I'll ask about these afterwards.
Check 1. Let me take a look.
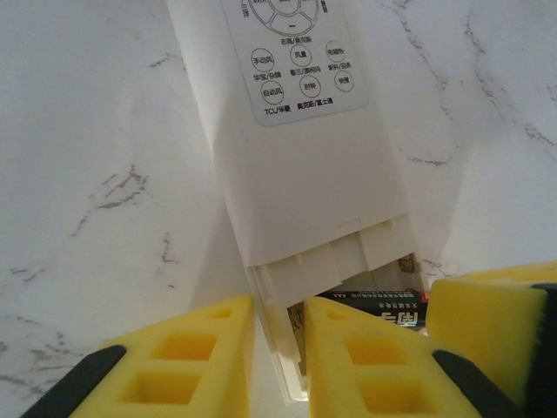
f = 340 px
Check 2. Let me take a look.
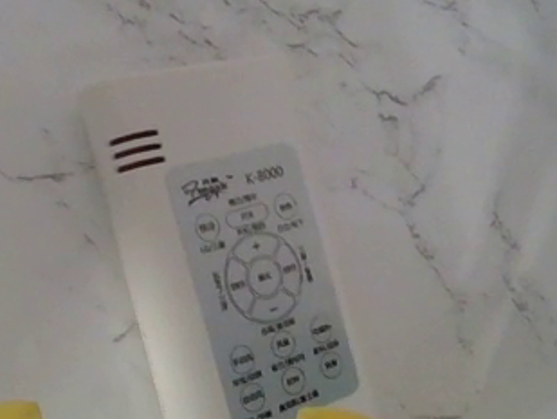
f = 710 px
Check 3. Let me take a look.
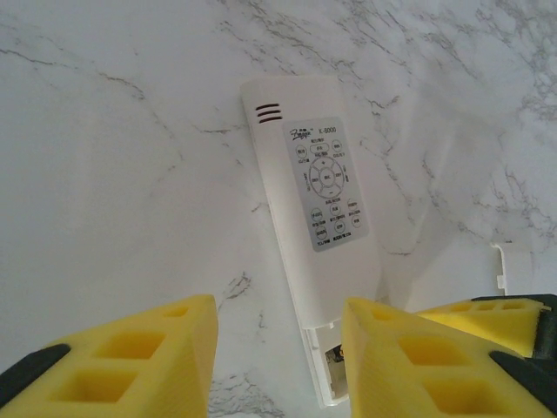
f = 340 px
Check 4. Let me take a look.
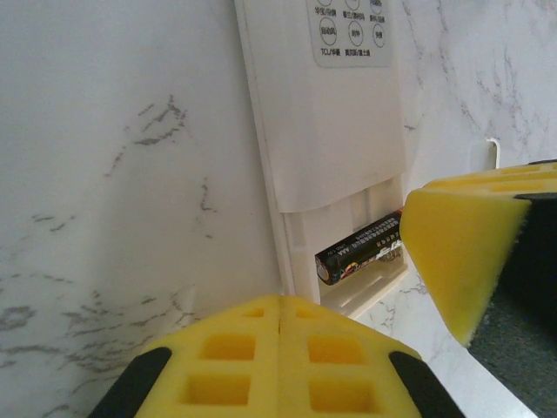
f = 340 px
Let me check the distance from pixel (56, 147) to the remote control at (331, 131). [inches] 2.3
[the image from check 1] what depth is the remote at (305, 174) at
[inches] 3.4
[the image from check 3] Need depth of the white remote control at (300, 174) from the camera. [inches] 6.1
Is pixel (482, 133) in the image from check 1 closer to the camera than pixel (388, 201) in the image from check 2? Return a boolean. True
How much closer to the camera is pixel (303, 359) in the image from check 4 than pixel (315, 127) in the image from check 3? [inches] 4.0
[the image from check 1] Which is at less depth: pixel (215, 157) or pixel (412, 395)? pixel (412, 395)
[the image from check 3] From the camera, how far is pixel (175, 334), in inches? 2.7
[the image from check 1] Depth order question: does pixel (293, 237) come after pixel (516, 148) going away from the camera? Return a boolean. False
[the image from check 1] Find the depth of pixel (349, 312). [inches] 3.1
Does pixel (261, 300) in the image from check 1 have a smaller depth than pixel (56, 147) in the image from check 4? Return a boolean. False
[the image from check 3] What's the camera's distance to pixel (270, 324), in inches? 6.2
